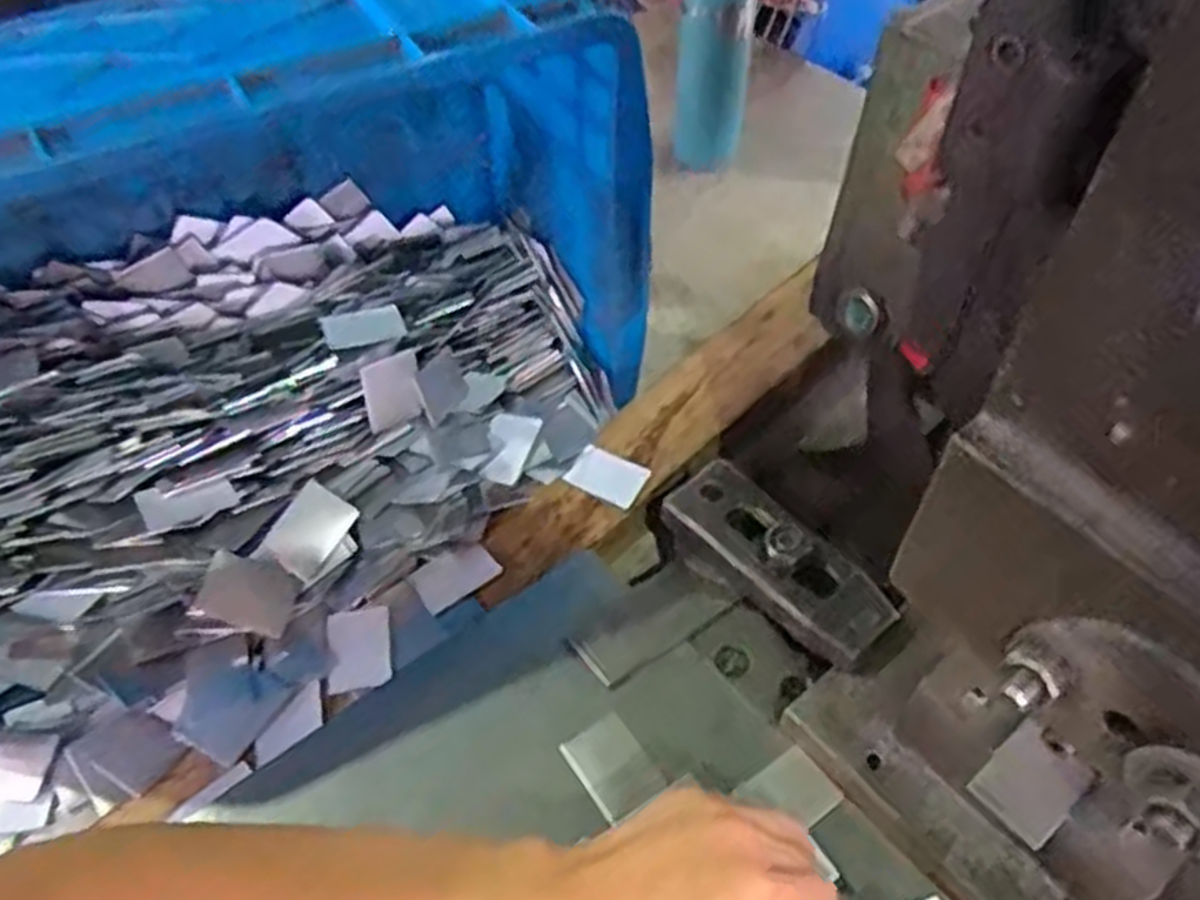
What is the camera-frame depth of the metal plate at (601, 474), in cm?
60.8
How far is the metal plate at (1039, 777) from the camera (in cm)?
40.8
